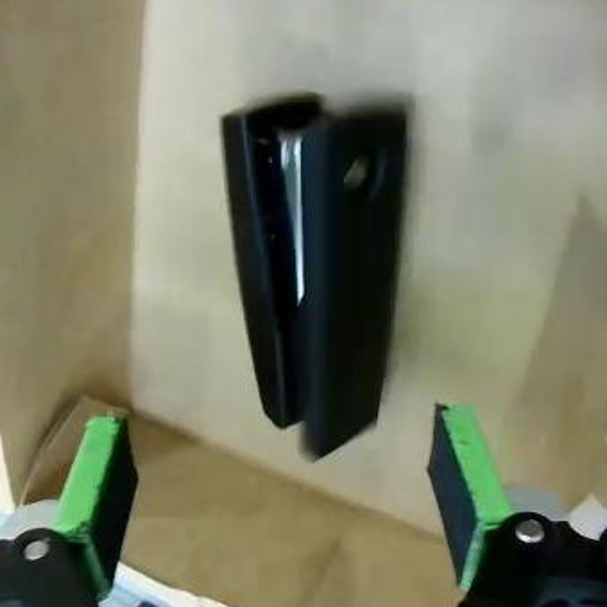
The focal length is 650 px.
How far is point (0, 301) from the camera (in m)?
0.207
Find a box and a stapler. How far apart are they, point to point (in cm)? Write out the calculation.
Box: pixel (58, 154), depth ≈ 21.2 cm
Stapler: pixel (316, 282), depth ≈ 19.8 cm
Offset across the image ≈ 9.5 cm
Depth offset = 21.2 - 19.8 = 1.4 cm
Straight-line distance = sqrt(offset across the image^2 + depth offset^2) = sqrt(9.5^2 + 1.4^2) = 9.6 cm
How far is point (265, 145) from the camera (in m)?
0.191
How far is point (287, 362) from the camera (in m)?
0.221
